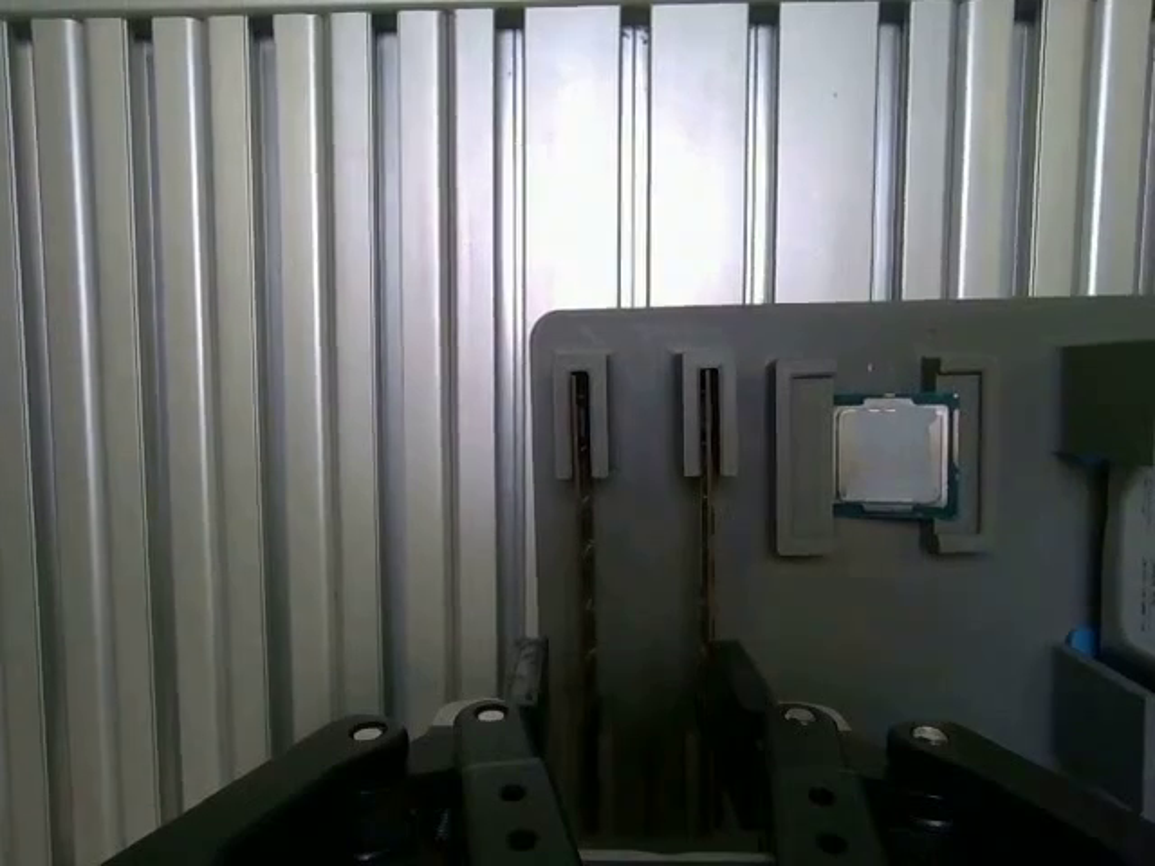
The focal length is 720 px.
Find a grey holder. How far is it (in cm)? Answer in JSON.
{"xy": [1009, 630], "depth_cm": 21.8}
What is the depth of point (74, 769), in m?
0.241
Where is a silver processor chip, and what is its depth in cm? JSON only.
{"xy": [896, 457], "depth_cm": 20.7}
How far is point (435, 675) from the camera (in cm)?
23.4
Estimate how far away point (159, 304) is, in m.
0.231
